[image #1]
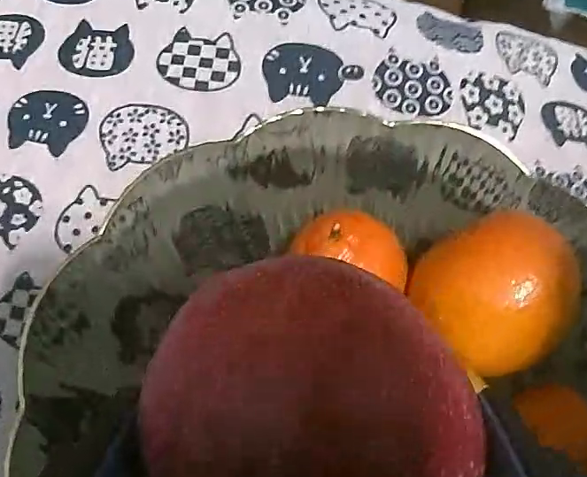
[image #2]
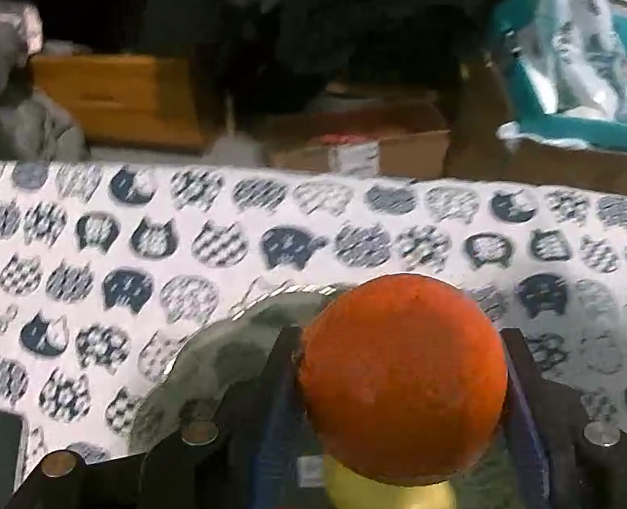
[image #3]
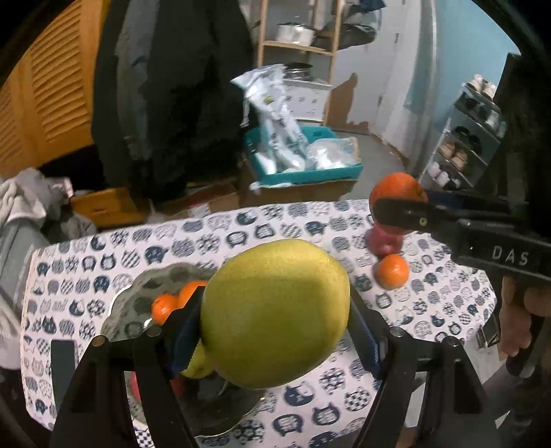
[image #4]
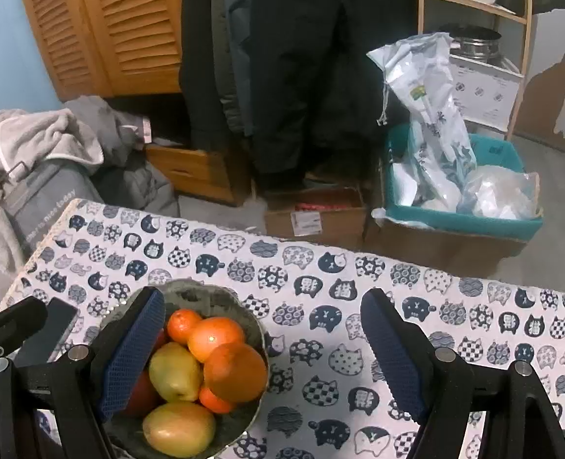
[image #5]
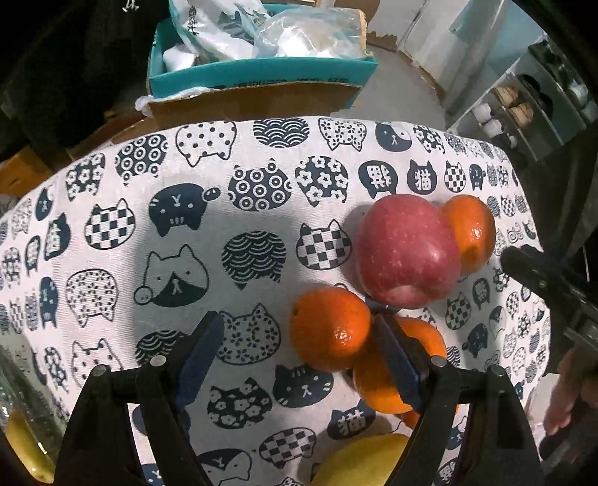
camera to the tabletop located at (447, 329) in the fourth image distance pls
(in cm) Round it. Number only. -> 34
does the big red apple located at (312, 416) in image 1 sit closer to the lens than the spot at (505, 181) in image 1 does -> yes
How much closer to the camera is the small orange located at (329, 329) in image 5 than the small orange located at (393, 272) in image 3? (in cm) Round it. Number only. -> 22
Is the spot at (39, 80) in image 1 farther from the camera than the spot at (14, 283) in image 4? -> no
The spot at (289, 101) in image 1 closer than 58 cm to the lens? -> yes
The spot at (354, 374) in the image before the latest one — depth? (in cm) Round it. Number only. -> 31
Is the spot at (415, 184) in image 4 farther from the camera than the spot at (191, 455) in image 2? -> yes
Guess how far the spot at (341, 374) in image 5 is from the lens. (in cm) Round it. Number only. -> 14
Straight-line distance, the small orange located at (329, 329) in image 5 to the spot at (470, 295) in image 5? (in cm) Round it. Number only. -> 18
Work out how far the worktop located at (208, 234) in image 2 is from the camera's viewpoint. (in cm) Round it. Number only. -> 37
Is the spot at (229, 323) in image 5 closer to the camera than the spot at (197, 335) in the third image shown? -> no
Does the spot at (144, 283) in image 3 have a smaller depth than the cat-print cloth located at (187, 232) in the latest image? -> no
